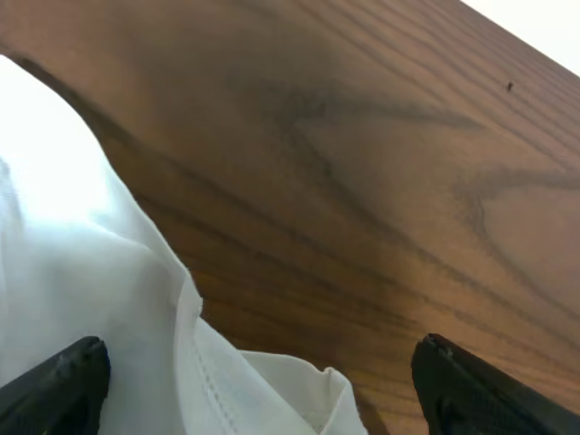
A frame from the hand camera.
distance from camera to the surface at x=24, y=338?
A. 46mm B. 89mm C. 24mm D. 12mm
B
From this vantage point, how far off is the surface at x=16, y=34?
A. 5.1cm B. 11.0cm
B
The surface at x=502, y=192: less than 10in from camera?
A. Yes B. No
A
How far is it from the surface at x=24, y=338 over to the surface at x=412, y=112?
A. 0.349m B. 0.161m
B
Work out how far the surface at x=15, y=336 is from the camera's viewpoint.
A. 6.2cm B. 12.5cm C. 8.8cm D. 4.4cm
C
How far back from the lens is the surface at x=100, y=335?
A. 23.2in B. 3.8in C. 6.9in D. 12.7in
B
